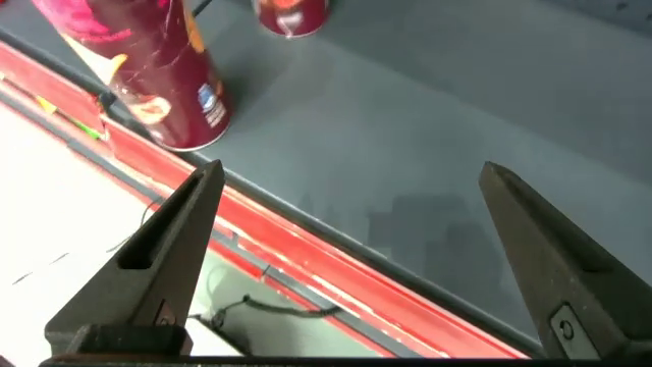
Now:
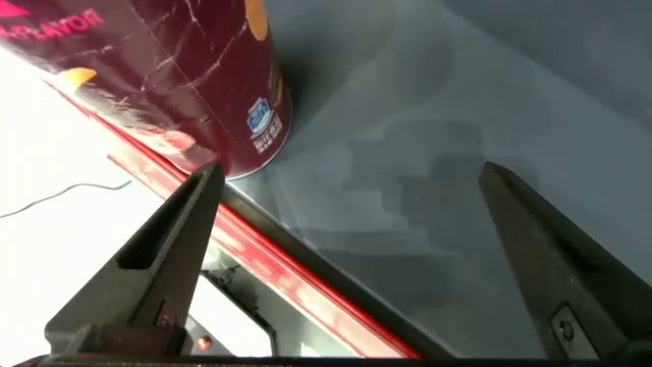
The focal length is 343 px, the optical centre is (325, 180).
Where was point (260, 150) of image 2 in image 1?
[211, 124]
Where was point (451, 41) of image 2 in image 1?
[335, 60]
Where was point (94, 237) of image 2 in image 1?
hidden
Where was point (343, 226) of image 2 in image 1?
[270, 171]
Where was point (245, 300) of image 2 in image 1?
[240, 343]
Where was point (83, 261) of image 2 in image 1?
hidden
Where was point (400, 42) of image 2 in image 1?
[303, 63]
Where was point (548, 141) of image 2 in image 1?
[398, 110]
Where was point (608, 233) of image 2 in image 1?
[437, 158]
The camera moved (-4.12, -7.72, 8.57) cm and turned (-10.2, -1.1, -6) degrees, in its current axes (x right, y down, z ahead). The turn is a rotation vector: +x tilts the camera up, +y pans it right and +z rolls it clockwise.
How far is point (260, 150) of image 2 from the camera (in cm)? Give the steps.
Same point in image 1: (211, 124)
Lens distortion: small
Without the rotation = (211, 124) rotated by (10.2, 1.1, 6) degrees = (223, 47)
Shift in y = 47 − 150 = -103 px
Pixels from centre = 47 − 180 = -133 px
Depth = (focal length × move down − pixels from centre × move ahead) ÷ shift = (343 × (-7.72) − (-133) × 8.57) ÷ (-103) = (-2647.96 − (-1139.81)) ÷ (-103) = -1508.15 ÷ (-103) = 14.6 cm
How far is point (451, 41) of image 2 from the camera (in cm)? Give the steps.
Same point in image 1: (335, 60)
Lens distortion: small
Without the rotation = (335, 60) rotated by (10.2, 1.1, 6) degrees = (360, -12)
Shift in x = 360 − 451 = -91 px
Pixels from centre = 360 − 325 = 35 px
Depth = (focal length × move right − pixels from centre × move ahead) ÷ shift = (343 × (-4.12) − 35 × 8.57) ÷ (-91) = (-1413.16 − 299.95) ÷ (-91) = -1713.11 ÷ (-91) = 18.8 cm
